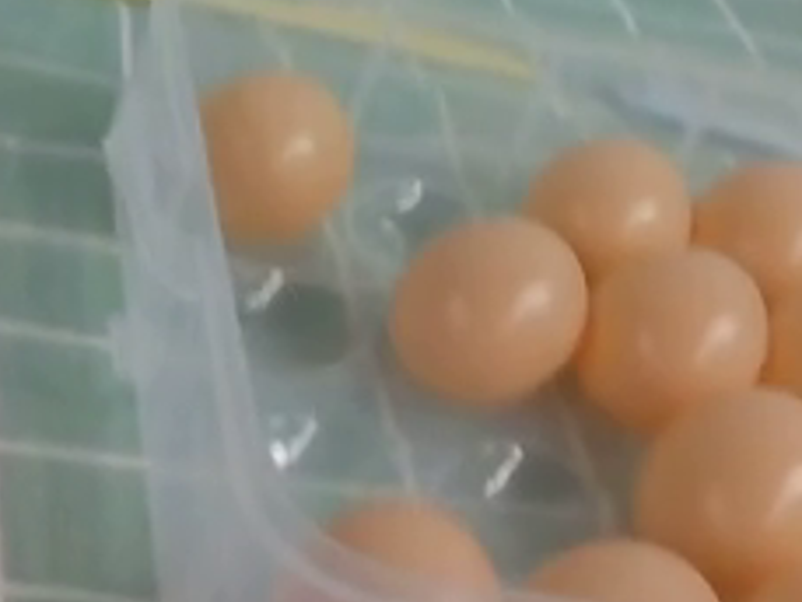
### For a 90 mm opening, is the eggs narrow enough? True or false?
True.

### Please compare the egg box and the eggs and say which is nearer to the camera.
egg box

